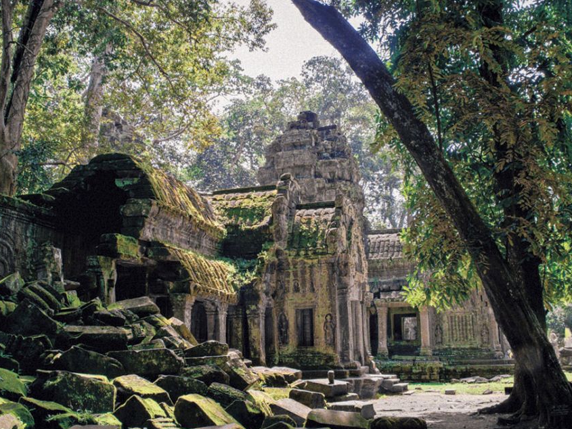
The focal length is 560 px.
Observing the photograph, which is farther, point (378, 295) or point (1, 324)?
point (378, 295)

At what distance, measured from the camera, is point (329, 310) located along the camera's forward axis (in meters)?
13.7

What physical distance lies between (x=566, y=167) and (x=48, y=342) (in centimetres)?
788

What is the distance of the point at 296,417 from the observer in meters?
5.96

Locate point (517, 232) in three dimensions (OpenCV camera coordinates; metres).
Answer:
(3.13, 0.25, 7.84)

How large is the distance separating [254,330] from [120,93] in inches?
360

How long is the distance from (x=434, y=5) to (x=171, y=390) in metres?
5.73

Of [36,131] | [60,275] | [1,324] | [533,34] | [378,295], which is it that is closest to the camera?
[1,324]

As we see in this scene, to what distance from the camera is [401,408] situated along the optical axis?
10510mm

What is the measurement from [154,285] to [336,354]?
5.12 meters

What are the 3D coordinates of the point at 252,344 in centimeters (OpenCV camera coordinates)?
(-77, 291, 1255)

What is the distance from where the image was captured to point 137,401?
13.5 ft

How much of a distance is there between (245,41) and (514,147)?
9431 millimetres

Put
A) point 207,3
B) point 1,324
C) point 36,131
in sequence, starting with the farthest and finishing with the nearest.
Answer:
point 36,131 > point 207,3 > point 1,324

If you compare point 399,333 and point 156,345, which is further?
point 399,333

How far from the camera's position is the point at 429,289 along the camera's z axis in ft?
31.9

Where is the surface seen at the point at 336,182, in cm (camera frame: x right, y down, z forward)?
(201, -130, 2308)

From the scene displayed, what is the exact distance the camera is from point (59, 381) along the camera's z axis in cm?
401

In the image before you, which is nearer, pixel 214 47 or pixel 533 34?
pixel 533 34

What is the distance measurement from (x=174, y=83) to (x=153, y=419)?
13.9 meters

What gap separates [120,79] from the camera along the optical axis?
15.6 m

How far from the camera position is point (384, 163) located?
39245 millimetres

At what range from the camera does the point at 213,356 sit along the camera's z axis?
19.7 ft
